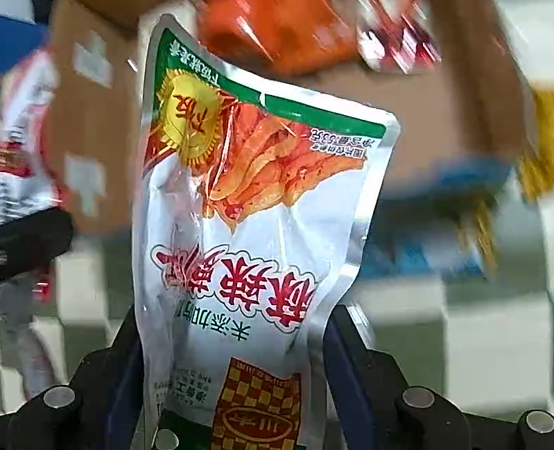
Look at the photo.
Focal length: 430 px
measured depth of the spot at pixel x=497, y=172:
18.5 cm
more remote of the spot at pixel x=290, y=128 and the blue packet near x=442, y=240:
The blue packet near x=442, y=240
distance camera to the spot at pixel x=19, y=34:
76.0 cm
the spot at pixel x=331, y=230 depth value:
12.2 cm
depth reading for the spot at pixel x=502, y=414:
25.5 cm
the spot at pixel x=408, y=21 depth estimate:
28.9 cm
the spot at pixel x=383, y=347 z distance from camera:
29.7 cm
